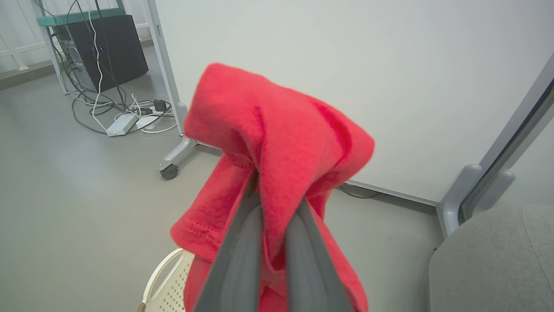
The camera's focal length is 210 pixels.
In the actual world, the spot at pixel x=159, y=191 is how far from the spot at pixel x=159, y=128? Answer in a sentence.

As the crow flies, the spot at pixel x=159, y=191 to the spot at pixel x=159, y=128 is 48.5 cm.

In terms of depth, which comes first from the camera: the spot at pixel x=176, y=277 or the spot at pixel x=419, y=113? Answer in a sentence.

Looking at the spot at pixel x=176, y=277 and the spot at pixel x=419, y=113, what sits nearer the lens is the spot at pixel x=176, y=277.

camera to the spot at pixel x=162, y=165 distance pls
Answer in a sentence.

The distance from the camera to the spot at pixel x=162, y=165 is 78.1 cm.

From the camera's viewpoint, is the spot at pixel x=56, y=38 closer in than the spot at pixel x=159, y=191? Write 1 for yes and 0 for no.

0

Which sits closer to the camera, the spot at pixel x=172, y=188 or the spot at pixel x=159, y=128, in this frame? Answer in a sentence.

Out of the spot at pixel x=172, y=188 and the spot at pixel x=159, y=128, closest to the camera is the spot at pixel x=172, y=188.

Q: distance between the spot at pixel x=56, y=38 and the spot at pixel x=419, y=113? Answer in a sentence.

The distance from the spot at pixel x=56, y=38 to the spot at pixel x=419, y=113 is 197.4 cm.

